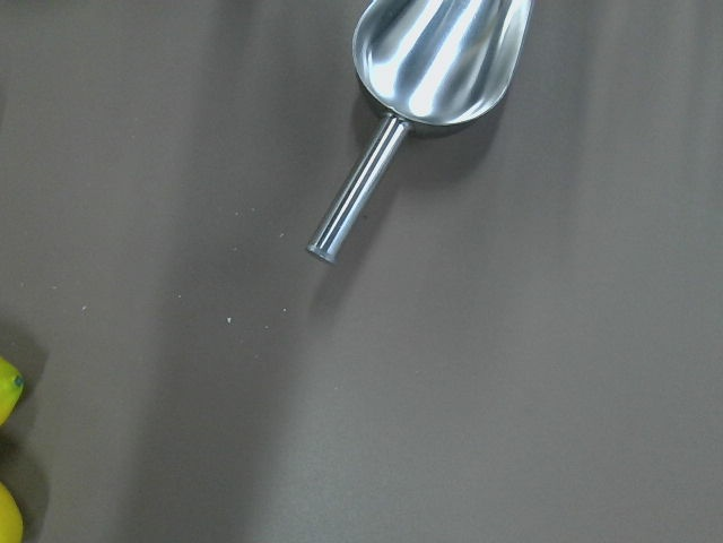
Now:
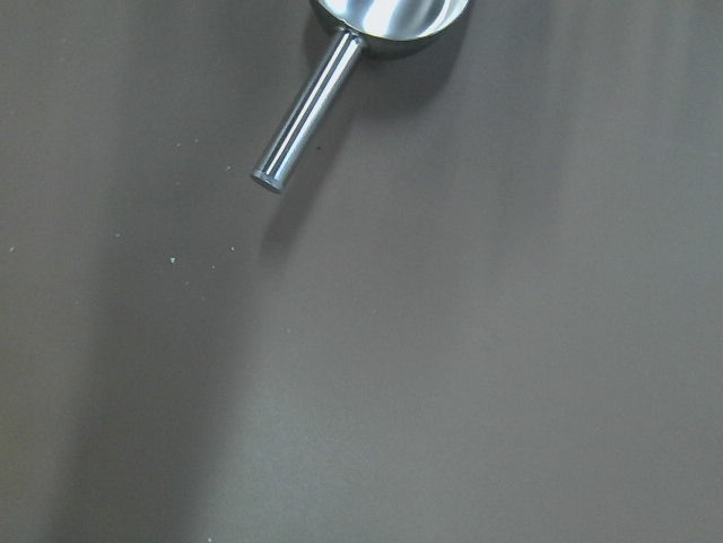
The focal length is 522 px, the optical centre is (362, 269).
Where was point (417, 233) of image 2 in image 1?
[458, 297]
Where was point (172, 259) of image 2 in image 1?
[228, 319]
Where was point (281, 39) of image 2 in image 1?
[332, 116]
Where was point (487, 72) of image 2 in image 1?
[525, 145]
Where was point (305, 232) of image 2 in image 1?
[352, 295]
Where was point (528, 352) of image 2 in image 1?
[567, 413]
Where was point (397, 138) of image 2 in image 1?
[439, 207]
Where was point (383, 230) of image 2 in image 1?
[426, 293]
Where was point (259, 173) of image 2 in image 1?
[313, 248]
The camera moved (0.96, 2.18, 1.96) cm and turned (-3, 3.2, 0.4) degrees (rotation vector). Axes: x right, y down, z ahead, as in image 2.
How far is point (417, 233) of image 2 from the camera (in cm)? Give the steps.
Match in image 1: (458, 297)
Lens distortion: small
Without the rotation = (458, 297) rotated by (3, -3.2, -0.4) degrees = (428, 269)
Disparity in y = 269 - 233 = 36 px
Pixels from centre = 269 - 269 = 0 px
Depth = (focal length * move down - pixels from centre * move ahead) / disparity = (522 * 2.18 - 0 * 1.96) / 36 = (1137.96 - 0) / 36 = 1137.96 / 36 = 31.6 cm
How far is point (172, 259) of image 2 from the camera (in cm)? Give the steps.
Match in image 1: (228, 319)
Lens distortion: small
Without the rotation = (228, 319) rotated by (3, -3.2, -0.4) degrees = (197, 293)
Disparity in y = 293 - 259 = 34 px
Pixels from centre = 293 - 269 = 24 px
Depth = (focal length * move down - pixels from centre * move ahead) / disparity = (522 * 2.18 - 24 * 1.96) / 34 = (1137.96 - 47.04) / 34 = 1090.92 / 34 = 32.1 cm
